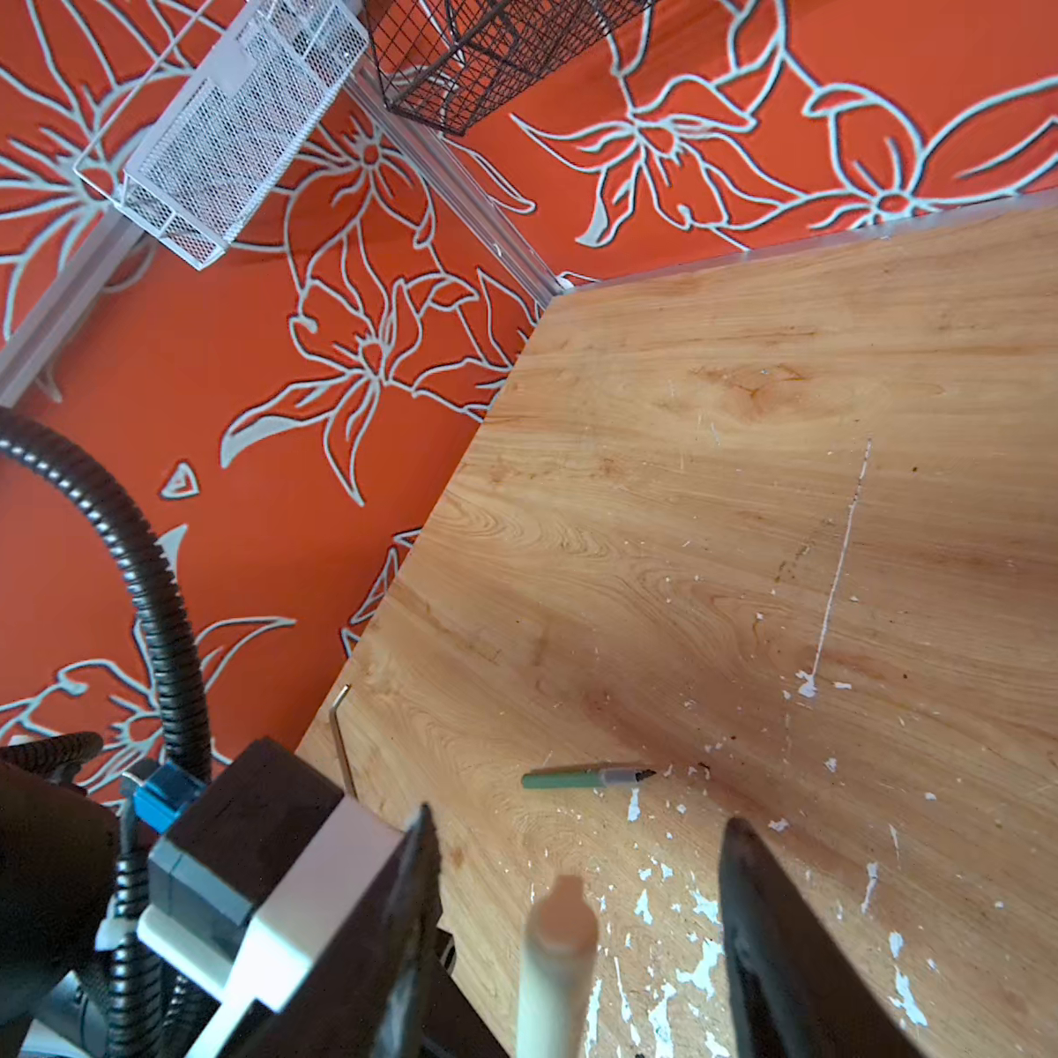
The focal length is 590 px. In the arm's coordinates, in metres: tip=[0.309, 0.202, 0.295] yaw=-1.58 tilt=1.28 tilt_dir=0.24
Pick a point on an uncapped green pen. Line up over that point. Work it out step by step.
Uncapped green pen: at (581, 778)
Where the gripper would land: (983, 986)
Error right in the picture ≈ -0.213 m
Error up in the picture ≈ 0.126 m
Picture right, in the arm's axes = (cos(yaw), sin(yaw)) = (cos(-1.58), sin(-1.58)) = (-0.009, -1.000)
Picture up, in the arm's axes = (-sin(yaw), cos(yaw)) = (1.000, -0.009)
Move = error right × picture right + error up × picture up = -0.213 × (-0.009, -1.000) + 0.126 × (1.000, -0.009) = (0.128, 0.212) m
Target = tip + move = (0.309, 0.202) + (0.128, 0.212) = (0.437, 0.414) m
Length of the move = √(0.128² + 0.212²) = 0.248 m
Lined up already (within 0.02 m)? 0.248 ≥ 0.02, so no
